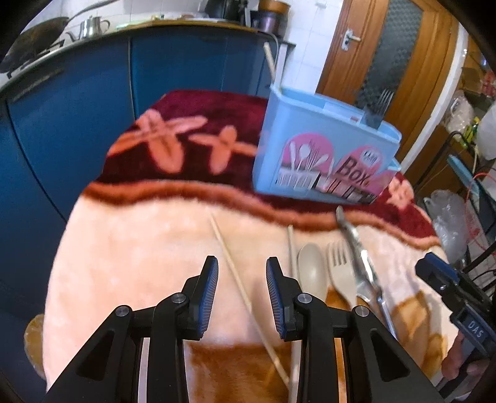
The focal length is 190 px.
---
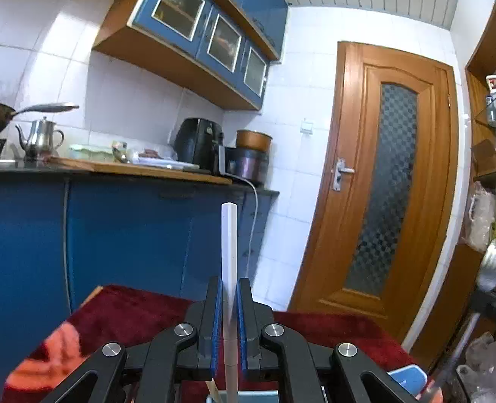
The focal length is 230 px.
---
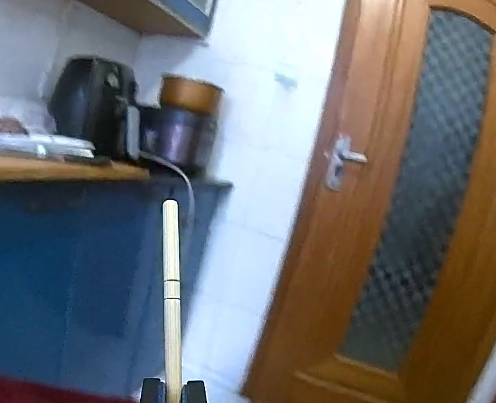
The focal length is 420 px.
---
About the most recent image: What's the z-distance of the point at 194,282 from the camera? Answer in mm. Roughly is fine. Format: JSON {"result_mm": 1576}
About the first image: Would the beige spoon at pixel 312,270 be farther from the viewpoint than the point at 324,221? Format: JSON {"result": false}
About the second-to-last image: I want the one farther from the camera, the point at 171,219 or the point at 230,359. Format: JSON {"result": "point at 171,219"}
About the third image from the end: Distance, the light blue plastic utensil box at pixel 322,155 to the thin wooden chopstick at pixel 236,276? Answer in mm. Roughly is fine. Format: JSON {"result_mm": 136}
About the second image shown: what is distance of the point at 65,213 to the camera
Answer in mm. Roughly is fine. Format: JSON {"result_mm": 412}
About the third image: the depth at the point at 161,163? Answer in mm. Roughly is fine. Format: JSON {"result_mm": 1269}
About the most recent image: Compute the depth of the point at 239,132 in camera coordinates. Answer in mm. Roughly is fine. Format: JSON {"result_mm": 1556}
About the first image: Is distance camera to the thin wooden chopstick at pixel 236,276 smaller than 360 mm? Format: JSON {"result": true}
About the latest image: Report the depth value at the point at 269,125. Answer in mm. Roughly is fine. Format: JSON {"result_mm": 1521}
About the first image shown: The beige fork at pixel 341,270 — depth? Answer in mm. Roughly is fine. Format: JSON {"result_mm": 159}
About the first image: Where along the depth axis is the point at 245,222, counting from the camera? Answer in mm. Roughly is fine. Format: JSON {"result_mm": 179}
